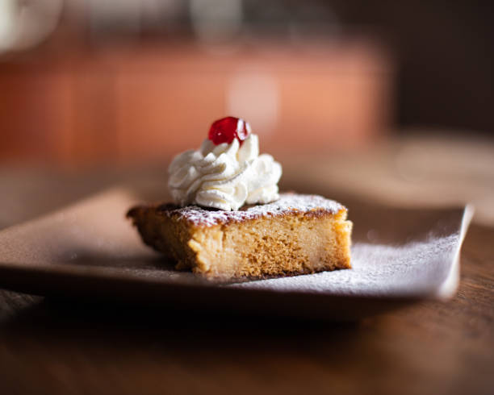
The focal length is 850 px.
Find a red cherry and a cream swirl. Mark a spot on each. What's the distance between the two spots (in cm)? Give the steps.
Red cherry: pixel (228, 130), depth ≈ 38.4 cm
Cream swirl: pixel (224, 175), depth ≈ 37.1 cm
Difference in the image plane ≈ 2.0 cm
Depth difference = 38.4 - 37.1 = 1.3 cm
Distance = √(difference in the image plane² + depth difference²) = √(2.0² + 1.3²) = 2.4 cm
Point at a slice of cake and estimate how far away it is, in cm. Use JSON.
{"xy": [250, 237], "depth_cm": 35.5}
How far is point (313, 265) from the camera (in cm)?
36.4
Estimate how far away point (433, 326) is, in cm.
29.7
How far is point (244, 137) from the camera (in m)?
0.388
